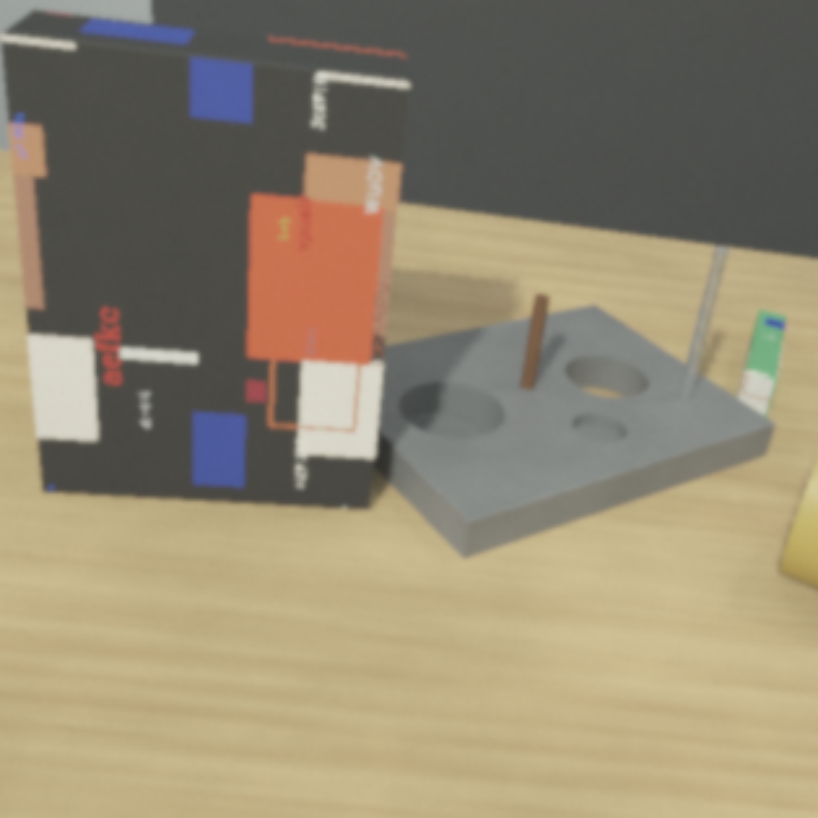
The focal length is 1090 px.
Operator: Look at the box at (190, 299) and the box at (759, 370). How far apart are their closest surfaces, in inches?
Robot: 5
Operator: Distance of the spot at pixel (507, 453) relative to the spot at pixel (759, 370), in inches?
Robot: 4
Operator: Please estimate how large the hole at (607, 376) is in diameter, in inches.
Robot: 1
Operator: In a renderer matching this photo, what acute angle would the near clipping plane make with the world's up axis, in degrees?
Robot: 31
